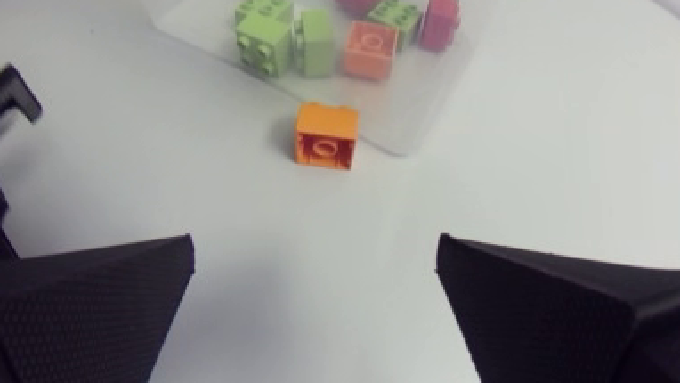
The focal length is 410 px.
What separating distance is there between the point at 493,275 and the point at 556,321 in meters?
0.02

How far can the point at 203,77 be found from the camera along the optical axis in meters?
0.26

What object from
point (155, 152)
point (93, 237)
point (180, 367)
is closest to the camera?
point (180, 367)

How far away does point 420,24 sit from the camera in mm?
149

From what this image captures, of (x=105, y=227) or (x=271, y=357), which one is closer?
(x=271, y=357)

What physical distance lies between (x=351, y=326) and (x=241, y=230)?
75 mm

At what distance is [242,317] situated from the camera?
0.19 m

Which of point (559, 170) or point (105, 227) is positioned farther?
point (559, 170)

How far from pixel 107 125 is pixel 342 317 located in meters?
0.19

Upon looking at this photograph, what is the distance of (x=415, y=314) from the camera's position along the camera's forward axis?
19.5cm

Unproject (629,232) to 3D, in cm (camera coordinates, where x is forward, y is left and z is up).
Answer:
(22.5, -19.7, -3.4)

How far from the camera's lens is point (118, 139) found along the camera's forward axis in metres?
0.23

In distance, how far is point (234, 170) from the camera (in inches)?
8.89

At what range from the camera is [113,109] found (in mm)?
239

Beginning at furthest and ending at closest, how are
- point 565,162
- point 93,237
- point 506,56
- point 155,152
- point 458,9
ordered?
1. point 506,56
2. point 565,162
3. point 155,152
4. point 93,237
5. point 458,9

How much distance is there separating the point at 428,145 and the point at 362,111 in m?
0.05

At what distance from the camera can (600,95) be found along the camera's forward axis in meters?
0.28

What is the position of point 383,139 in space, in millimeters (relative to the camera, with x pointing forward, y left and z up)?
(236, -26, 30)

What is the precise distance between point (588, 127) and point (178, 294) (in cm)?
29.4

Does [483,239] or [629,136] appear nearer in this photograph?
[483,239]

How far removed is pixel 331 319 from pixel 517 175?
0.470 ft

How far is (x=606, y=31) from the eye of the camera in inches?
13.11

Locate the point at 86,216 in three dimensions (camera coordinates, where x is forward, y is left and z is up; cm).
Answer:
(20.2, 14.6, -1.9)
